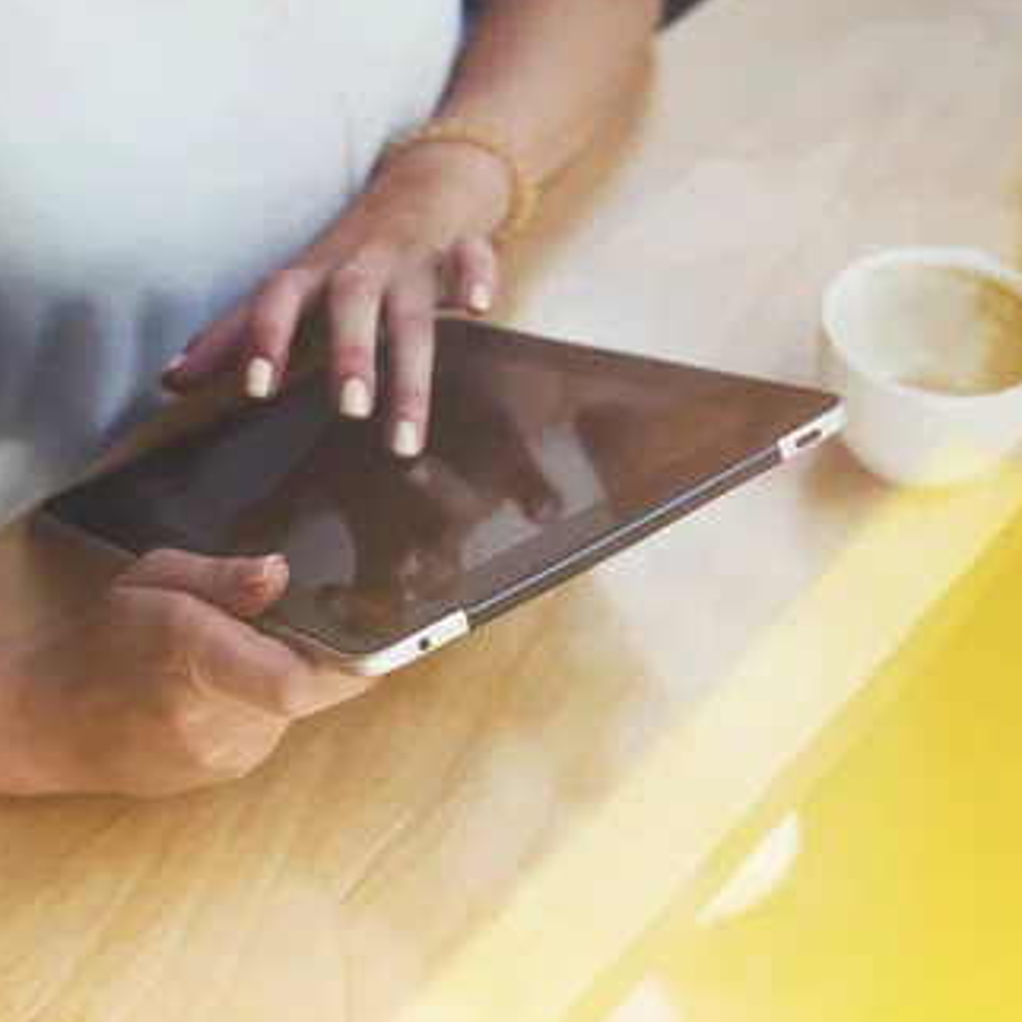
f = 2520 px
Let me know the depth of the gold beaded bracelet at 496,150. Answer in a sentence.
In camera coordinates, the gold beaded bracelet at 496,150 has a depth of 104.9 cm.

Along the viewing direction, how far away is the white ceramic cup? Answer in a sentence.
From where the picture was taken, the white ceramic cup is about 91.0 cm away.

